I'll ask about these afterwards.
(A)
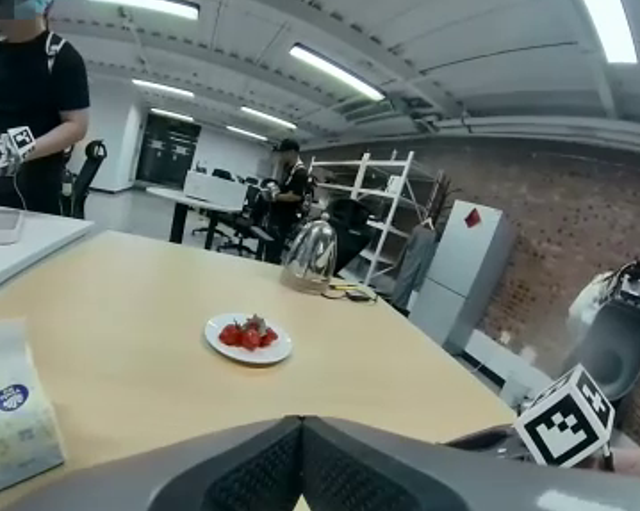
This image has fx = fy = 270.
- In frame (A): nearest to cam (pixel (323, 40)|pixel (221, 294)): pixel (221, 294)
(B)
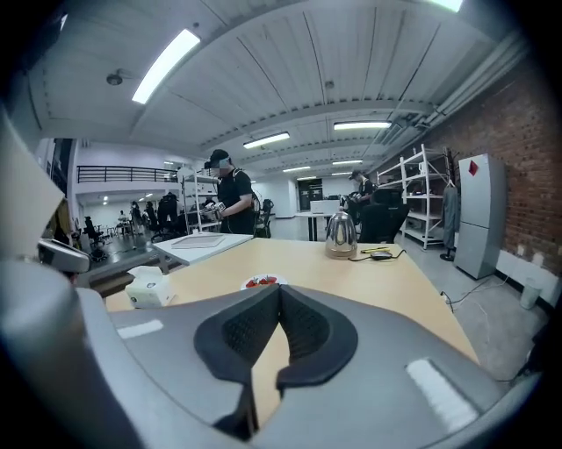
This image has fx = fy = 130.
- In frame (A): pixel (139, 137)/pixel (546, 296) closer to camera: pixel (546, 296)
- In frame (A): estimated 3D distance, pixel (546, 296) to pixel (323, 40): 3.5 m
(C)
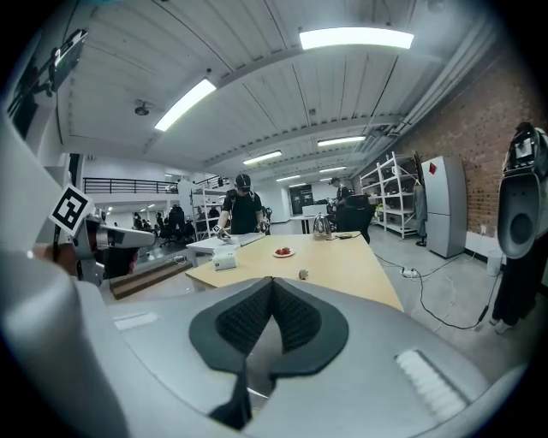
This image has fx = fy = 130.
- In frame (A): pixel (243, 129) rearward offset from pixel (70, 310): 4.8 m
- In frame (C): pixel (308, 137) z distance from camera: 3.2 m
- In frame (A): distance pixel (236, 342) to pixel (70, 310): 0.3 m
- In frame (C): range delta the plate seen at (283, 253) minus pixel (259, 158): -2.6 m
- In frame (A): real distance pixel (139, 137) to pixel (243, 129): 2.2 m
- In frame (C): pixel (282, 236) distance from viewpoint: 1.4 m
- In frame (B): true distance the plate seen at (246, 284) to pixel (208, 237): 0.8 m
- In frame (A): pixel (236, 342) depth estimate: 0.4 m
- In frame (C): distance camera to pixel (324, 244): 0.9 m
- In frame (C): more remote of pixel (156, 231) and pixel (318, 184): pixel (318, 184)
